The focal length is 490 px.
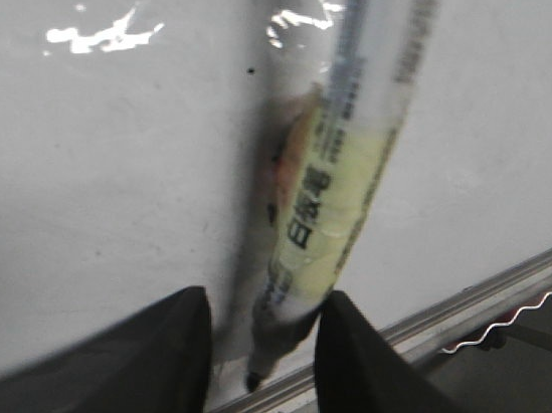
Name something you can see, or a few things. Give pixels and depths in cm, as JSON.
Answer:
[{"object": "rail", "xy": [466, 304], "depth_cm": 20.0}]

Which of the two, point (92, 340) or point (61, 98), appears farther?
point (92, 340)

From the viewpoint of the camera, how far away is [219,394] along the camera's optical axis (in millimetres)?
140

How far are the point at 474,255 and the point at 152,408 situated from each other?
0.152 m

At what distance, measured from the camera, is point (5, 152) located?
84mm

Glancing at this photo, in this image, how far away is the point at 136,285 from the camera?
0.359 feet

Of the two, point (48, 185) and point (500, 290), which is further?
point (500, 290)

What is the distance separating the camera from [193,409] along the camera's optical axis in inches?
3.83

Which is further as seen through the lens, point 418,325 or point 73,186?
point 418,325

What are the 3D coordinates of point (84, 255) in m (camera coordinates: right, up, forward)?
(-0.038, -0.010, 0.100)

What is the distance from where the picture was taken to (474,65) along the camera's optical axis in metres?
0.141

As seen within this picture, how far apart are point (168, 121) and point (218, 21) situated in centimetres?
2.2

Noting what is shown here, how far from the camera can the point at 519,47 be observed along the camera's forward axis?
149mm

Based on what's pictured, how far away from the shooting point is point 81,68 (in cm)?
8.5

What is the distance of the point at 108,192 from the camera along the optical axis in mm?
97

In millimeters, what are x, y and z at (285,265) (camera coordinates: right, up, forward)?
(2, -12, 98)

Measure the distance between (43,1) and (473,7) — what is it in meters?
0.106

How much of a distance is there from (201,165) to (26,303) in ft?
0.144
